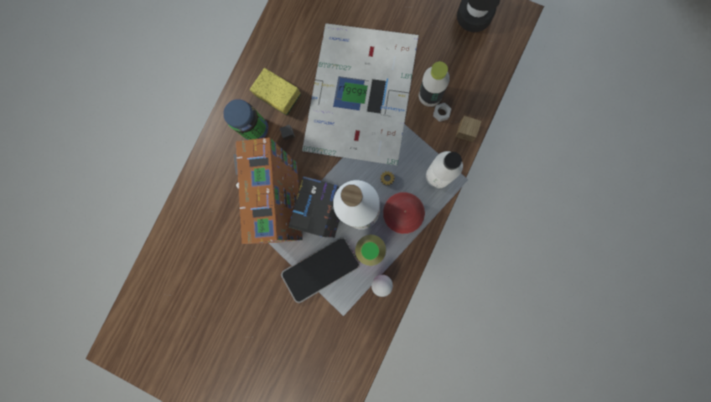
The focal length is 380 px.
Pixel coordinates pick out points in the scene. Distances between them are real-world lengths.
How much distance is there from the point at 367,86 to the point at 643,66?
146.0 cm

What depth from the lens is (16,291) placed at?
1.690 metres

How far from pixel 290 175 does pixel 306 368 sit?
400mm

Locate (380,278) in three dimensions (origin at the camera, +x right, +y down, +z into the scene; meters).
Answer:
(0.050, 0.155, 0.764)

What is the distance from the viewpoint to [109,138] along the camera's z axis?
1.736 meters

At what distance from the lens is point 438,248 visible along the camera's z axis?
159.6cm

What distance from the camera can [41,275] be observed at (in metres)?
1.690

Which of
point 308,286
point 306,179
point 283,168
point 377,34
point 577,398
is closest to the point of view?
point 306,179

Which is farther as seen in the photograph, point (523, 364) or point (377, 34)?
point (523, 364)

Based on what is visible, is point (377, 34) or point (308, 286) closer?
point (308, 286)

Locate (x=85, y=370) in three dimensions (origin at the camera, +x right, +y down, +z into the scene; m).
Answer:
(-1.158, 0.727, 1.636)

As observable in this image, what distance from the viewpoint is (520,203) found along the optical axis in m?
1.593

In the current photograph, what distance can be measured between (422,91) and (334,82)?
19.9 centimetres

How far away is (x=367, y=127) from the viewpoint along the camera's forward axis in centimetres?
83.3

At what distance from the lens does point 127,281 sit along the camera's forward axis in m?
0.833

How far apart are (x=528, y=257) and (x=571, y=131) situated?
56.6cm

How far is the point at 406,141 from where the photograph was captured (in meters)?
0.825
